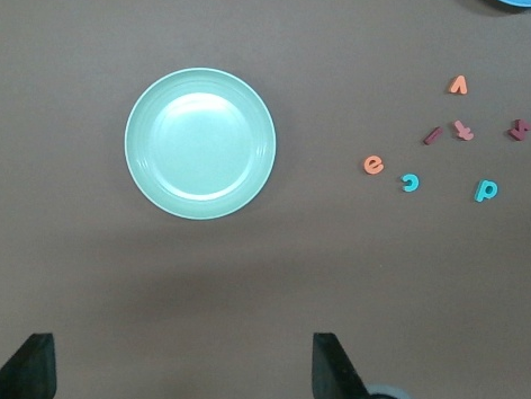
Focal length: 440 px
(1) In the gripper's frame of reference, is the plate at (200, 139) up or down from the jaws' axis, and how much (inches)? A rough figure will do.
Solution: 3 up
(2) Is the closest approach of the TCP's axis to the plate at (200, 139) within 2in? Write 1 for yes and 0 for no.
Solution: 0
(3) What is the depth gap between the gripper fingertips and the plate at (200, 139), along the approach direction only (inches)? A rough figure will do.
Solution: 17
